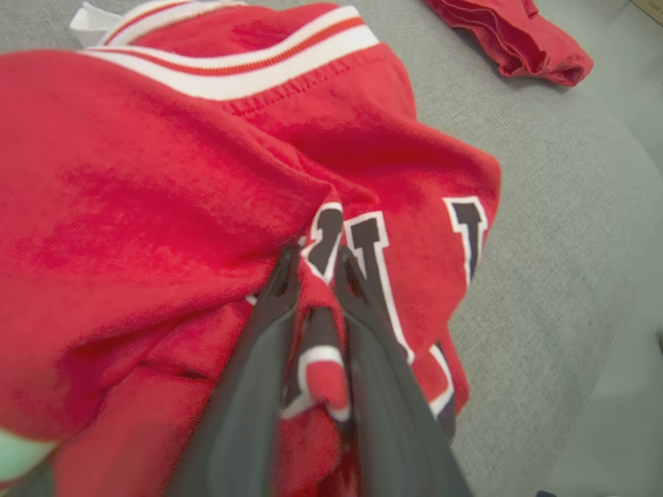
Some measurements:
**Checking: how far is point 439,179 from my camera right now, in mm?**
roughly 112 mm

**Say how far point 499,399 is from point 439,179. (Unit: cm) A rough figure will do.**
roughly 12 cm

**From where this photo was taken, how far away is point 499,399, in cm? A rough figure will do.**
roughly 16 cm

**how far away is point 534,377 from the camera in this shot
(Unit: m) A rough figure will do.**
roughly 0.18 m

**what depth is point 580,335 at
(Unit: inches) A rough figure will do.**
roughly 8 in

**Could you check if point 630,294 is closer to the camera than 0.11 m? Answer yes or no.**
no

